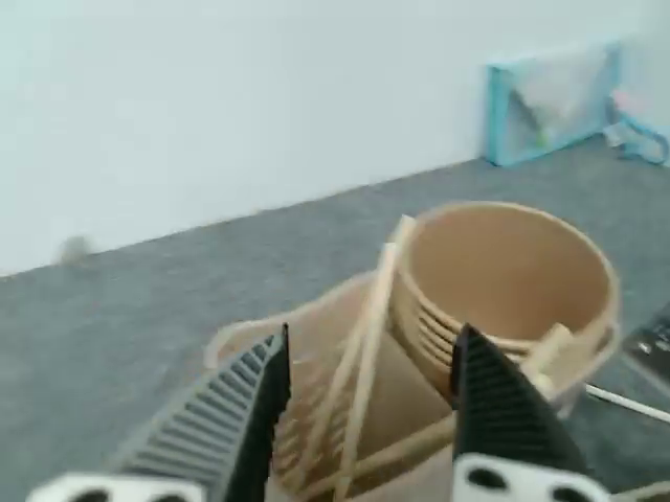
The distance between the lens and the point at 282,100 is 0.425 m.
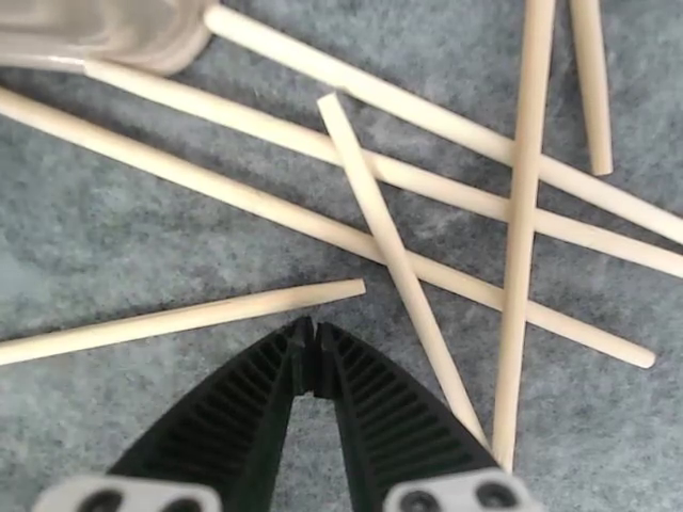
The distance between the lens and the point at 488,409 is 0.137 m.
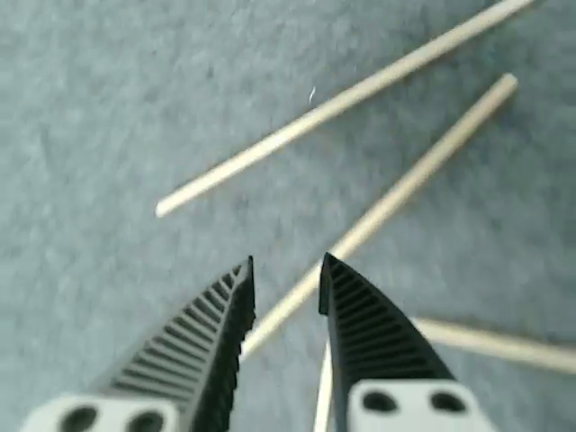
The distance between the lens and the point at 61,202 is 0.261 m.
